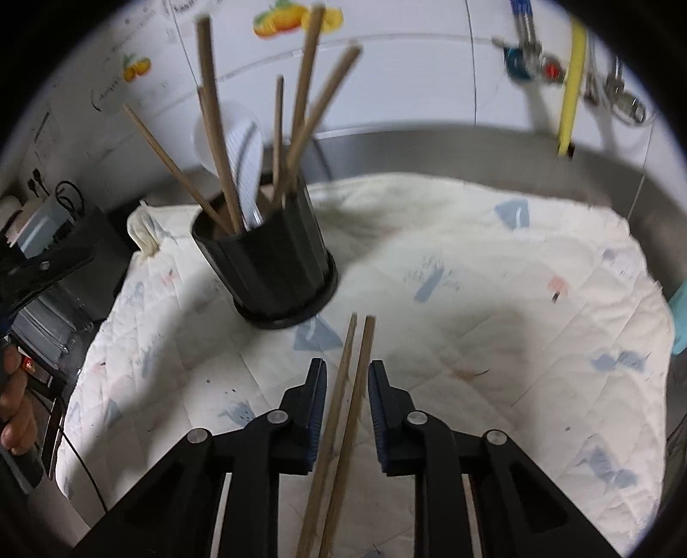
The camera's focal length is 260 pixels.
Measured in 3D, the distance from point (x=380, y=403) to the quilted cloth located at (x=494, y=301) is 178 mm.
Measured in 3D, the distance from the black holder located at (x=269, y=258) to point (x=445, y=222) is 200 mm.
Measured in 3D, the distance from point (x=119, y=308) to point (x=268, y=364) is 329 mm.
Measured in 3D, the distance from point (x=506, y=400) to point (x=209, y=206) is 296 mm.
